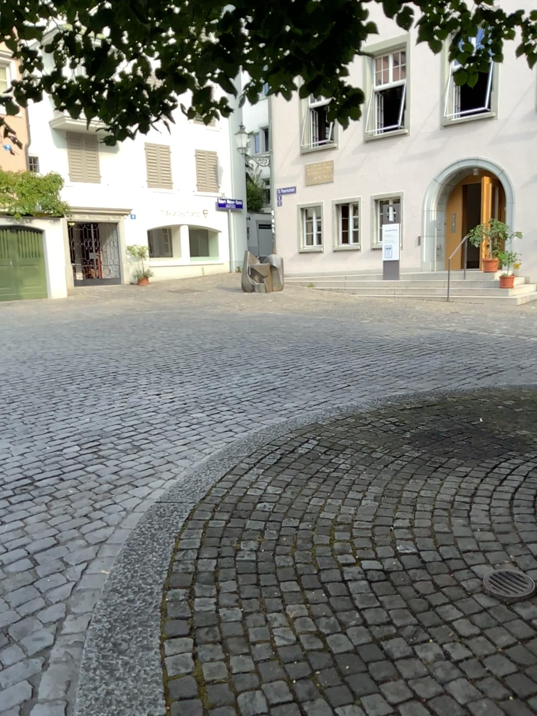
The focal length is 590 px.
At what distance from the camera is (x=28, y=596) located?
8.59ft

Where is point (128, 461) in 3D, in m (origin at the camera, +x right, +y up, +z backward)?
(-1.00, -0.75, -4.22)

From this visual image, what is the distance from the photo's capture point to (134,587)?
2451mm

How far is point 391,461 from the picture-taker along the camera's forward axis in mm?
3895

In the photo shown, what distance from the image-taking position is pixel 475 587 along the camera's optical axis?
8.02ft

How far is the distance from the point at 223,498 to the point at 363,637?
53.6 inches

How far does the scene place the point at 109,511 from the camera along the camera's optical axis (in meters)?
3.41

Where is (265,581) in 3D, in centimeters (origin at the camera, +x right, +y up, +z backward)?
(-2, -96, -252)

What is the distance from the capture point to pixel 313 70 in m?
3.73

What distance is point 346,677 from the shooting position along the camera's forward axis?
6.42ft

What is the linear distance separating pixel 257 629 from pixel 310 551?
620 millimetres

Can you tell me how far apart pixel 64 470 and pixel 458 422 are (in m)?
3.00

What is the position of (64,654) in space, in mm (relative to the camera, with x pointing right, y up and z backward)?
(-763, -1110, -2201)

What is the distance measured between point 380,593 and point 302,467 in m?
1.44

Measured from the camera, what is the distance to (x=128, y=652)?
2.07m

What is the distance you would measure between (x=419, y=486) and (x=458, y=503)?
0.98 feet

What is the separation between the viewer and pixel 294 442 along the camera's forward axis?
14.2ft
